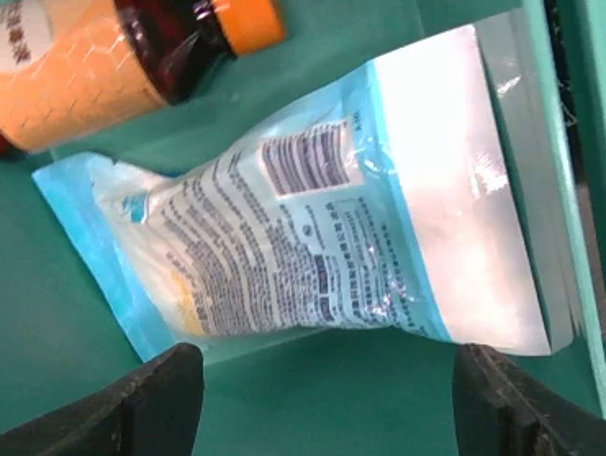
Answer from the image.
1. If a horizontal line swept up the image from its bottom edge, which would it touch first, the orange cap at (244, 0) or the blue-and-white sachet at (312, 214)?
the blue-and-white sachet
2. Tearing strips off a print of this image starting at its top, which of the blue-and-white sachet at (312, 214) or the orange cap at (244, 0) is torn away first?
the orange cap
